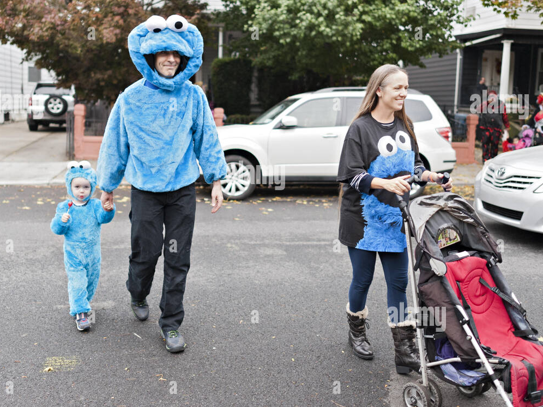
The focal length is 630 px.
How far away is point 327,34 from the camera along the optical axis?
42.8 ft

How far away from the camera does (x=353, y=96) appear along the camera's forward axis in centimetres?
1073

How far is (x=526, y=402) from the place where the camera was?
3127mm

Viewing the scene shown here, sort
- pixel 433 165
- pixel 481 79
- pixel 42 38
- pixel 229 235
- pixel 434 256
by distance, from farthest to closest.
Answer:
1. pixel 481 79
2. pixel 42 38
3. pixel 433 165
4. pixel 229 235
5. pixel 434 256

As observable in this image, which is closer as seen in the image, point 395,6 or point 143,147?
point 143,147

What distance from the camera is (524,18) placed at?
22158 millimetres

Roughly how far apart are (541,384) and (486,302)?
511 millimetres

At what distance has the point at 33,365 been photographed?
3.97 meters

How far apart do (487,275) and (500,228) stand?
5.29 meters

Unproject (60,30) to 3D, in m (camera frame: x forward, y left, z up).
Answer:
(13.07, 4.40, 3.61)

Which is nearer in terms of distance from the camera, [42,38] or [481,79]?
[42,38]

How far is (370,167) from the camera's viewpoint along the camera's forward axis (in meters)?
3.95

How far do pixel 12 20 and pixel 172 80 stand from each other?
10526 mm

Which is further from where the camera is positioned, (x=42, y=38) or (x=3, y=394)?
(x=42, y=38)

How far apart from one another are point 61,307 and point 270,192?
673cm

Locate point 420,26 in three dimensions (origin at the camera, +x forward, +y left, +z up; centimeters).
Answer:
(1496, -349, 415)

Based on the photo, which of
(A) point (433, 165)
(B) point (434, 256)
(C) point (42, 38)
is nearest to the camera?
(B) point (434, 256)

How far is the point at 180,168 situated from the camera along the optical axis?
426 cm

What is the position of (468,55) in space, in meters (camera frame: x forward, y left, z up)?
(24.80, -7.65, 5.76)

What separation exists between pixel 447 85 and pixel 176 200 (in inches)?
966

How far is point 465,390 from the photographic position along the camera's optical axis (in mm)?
3403

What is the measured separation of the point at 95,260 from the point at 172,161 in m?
1.07

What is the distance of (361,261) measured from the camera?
4.06 m
